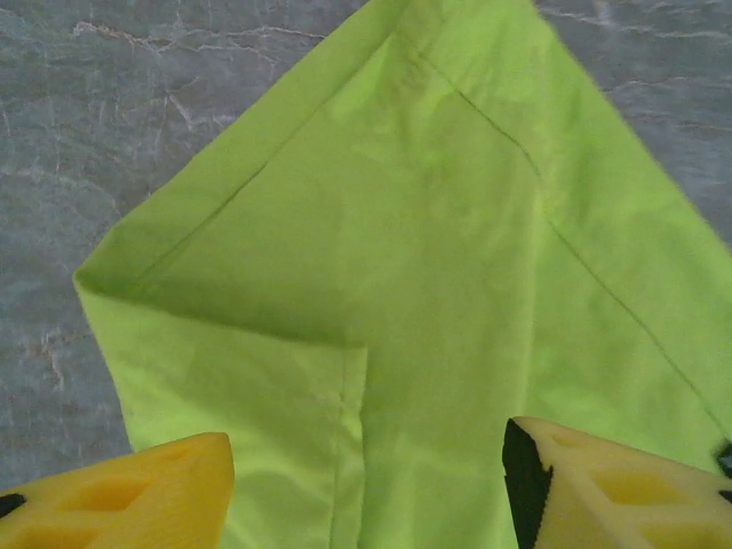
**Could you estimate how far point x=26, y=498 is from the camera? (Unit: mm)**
65 millimetres

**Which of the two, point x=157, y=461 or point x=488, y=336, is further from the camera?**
point x=488, y=336

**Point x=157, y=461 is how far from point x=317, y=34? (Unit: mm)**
152 millimetres

